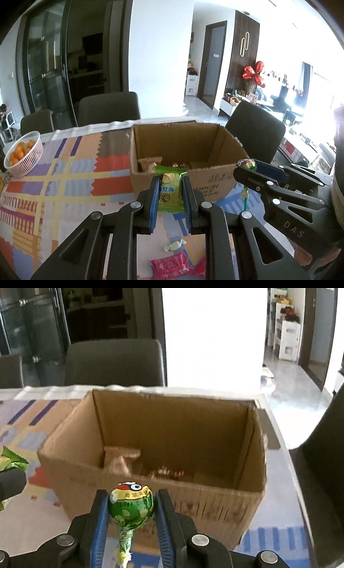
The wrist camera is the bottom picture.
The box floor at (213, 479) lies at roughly 36 cm from the camera.
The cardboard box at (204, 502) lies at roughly 19 cm from the camera.
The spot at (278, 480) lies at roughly 37 cm from the camera.
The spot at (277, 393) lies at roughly 223 cm from the camera.
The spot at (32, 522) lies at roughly 29 cm from the camera.
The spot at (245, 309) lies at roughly 113 cm from the camera.
